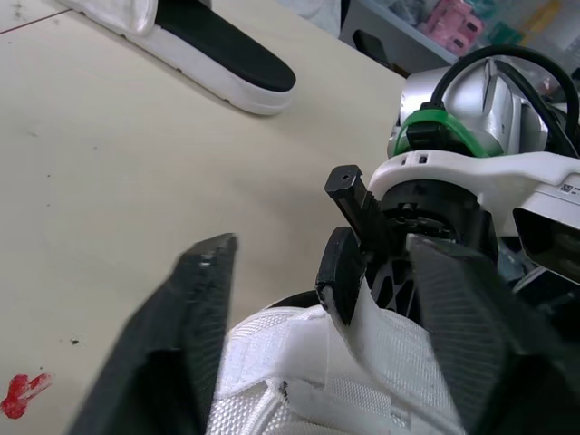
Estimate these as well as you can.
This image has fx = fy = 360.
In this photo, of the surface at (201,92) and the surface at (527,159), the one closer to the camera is the surface at (527,159).
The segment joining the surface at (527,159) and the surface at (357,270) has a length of 8.8 cm.
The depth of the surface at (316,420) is 9.4 cm.
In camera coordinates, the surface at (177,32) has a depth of 27.1 cm.
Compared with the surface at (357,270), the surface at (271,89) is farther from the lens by 17.9 cm.
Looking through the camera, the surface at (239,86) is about 27.7 cm away.
